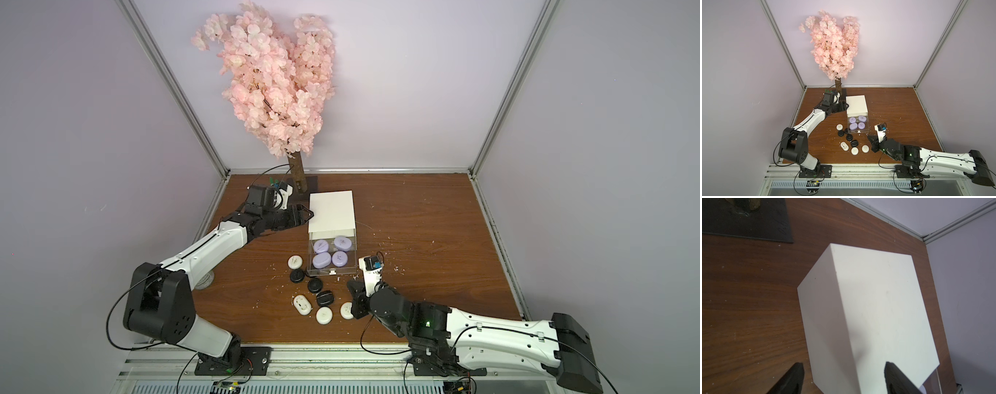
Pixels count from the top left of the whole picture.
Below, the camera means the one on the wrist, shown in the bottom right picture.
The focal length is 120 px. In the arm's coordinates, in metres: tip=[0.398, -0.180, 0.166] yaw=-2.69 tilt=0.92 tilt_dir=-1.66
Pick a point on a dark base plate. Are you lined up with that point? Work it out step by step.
Dark base plate: at (736, 212)
Going straight down, the gripper lands at: (797, 346)
Gap right in the picture ≈ -0.120 m
Gap up in the picture ≈ 0.201 m
Picture right, in the arm's axes = (cos(yaw), sin(yaw)) = (cos(-2.69), sin(-2.69)) = (-0.900, -0.436)
Picture up, in the arm's axes = (-sin(yaw), cos(yaw)) = (0.436, -0.900)
Move = gap right × picture right + gap up × picture up = -0.120 × (-0.900, -0.436) + 0.201 × (0.436, -0.900) = (0.196, -0.129) m
Target = tip + move = (0.398, -0.180) + (0.196, -0.129) = (0.594, -0.309) m
Length of the move = √(0.196² + (-0.129)²) = 0.235 m
Lined up (within 0.02 m)? 0.235 ≥ 0.02, so no
